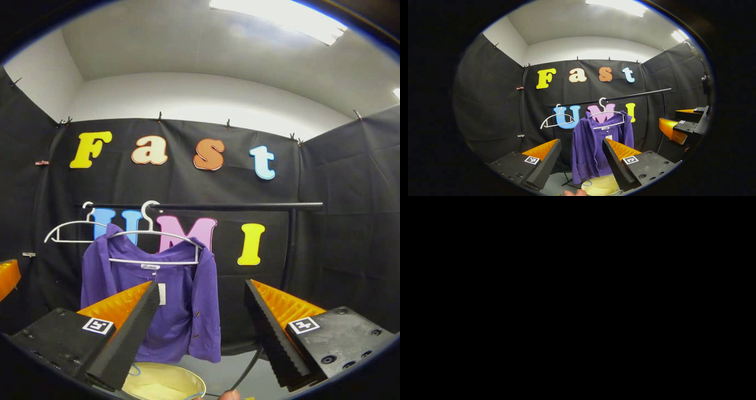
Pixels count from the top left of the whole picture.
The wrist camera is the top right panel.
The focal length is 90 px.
[request] I'd like the distance from the camera to the spot at (525, 124). Give it in mm.
[reply] 945 mm
[request] If you measured straight from the spot at (525, 124) to the spot at (651, 97) with a ruler, what would you get? Give it in mm.
[reply] 1852 mm
[request] Identify whichever of the spot at (651, 97) and the spot at (539, 63) lies farther from the camera.
[reply] the spot at (539, 63)
[request] what is distance of the spot at (542, 100) to the camera
Give it in mm.
[reply] 1035 mm
[request] Depth estimate for the spot at (620, 107), please. Give it in mm.
[reply] 1027 mm
